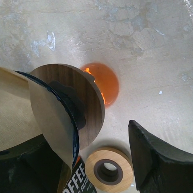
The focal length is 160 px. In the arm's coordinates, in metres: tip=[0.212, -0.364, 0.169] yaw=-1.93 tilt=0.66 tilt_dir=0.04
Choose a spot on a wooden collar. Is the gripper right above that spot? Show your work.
Wooden collar: pixel (89, 101)
Where the gripper would land: (100, 121)
Gap right in the picture ≈ -0.010 m
Gap up in the picture ≈ 0.021 m
Picture right, in the arm's axes = (cos(yaw), sin(yaw)) = (cos(-1.93), sin(-1.93)) = (-0.352, -0.936)
Picture up, in the arm's axes = (-sin(yaw), cos(yaw)) = (0.936, -0.352)
Move = gap right · picture right + gap up · picture up = -0.010 · (-0.352, -0.936) + 0.021 · (0.936, -0.352) = (0.023, 0.002) m
New position = tip + move = (0.212, -0.364) + (0.023, 0.002) = (0.235, -0.362) m
Distance to move = √(0.023² + 0.002²) = 0.023 m
Lined up (within 0.02 m)? 0.023 ≥ 0.02, so no
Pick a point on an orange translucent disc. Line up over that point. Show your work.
Orange translucent disc: pixel (107, 82)
Where the gripper would land: (100, 121)
Gap right in the picture ≈ -0.034 m (measured in the arm's xy plane; from this camera angle, the point appears right of the landing spot)
Gap up in the picture ≈ 0.019 m
Picture right, in the arm's axes = (cos(yaw), sin(yaw)) = (cos(-1.93), sin(-1.93)) = (-0.352, -0.936)
Picture up, in the arm's axes = (-sin(yaw), cos(yaw)) = (0.936, -0.352)
Move = gap right · picture right + gap up · picture up = -0.034 · (-0.352, -0.936) + 0.019 · (0.936, -0.352) = (0.030, 0.025) m
New position = tip + move = (0.212, -0.364) + (0.030, 0.025) = (0.242, -0.339) m
Distance to move = √(0.030² + 0.025²) = 0.039 m
Lined up before moving (within 0.02 m)? 0.039 ≥ 0.02, so no
